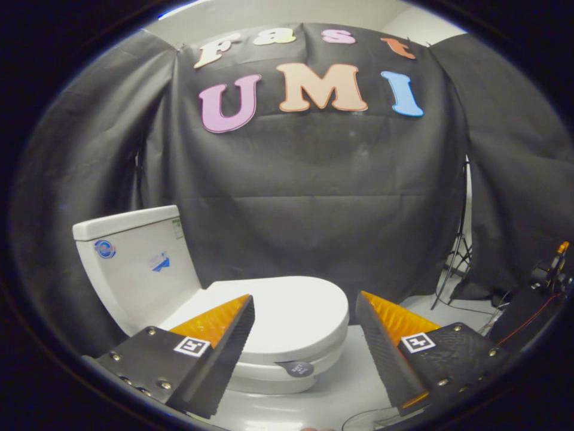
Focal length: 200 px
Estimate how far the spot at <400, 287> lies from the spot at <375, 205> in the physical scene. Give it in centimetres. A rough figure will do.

47 centimeters.

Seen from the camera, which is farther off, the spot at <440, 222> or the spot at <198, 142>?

The spot at <198, 142>.

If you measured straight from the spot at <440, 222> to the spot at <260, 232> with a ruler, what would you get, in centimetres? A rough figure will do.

79 centimeters.

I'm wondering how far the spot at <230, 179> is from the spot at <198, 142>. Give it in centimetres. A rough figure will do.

28 centimeters.

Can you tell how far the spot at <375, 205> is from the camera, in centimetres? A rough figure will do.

68 centimeters.

